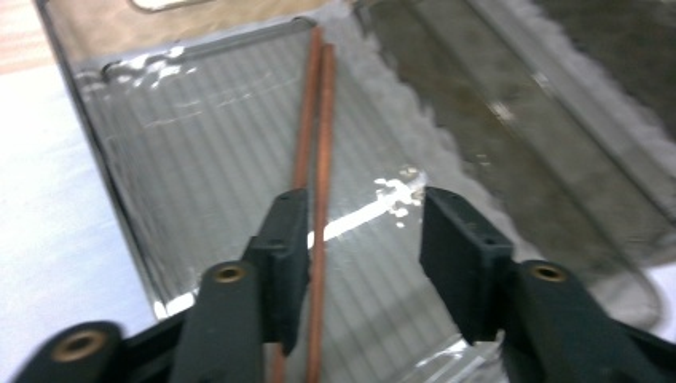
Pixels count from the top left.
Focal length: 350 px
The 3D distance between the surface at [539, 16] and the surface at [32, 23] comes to 38.6 cm.
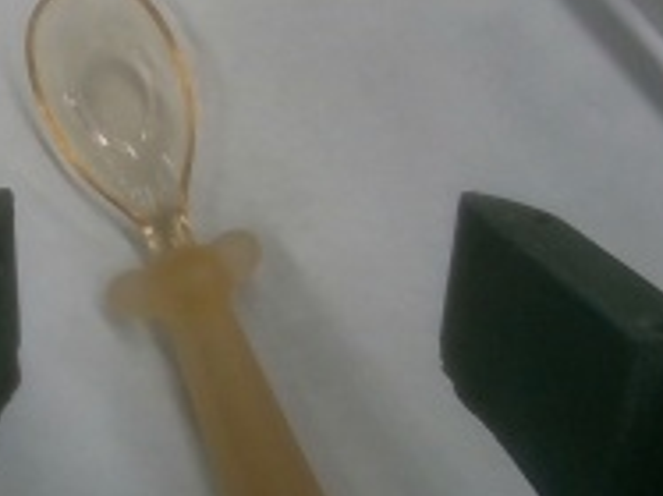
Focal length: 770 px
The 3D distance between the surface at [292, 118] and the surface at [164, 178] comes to 2.7 cm.
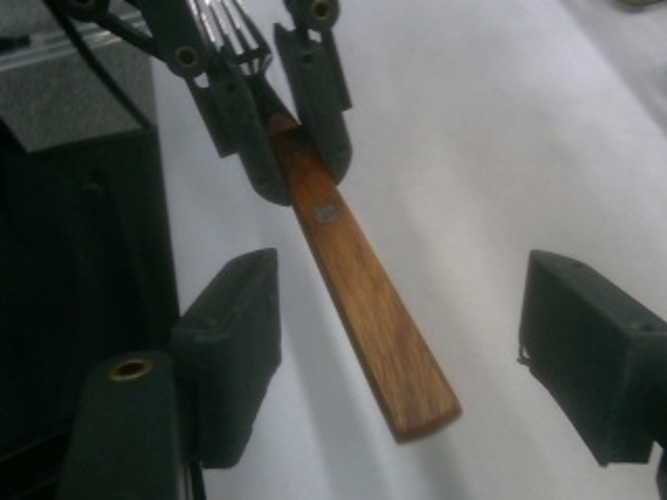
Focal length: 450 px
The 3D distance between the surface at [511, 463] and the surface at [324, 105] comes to 12.7 cm.
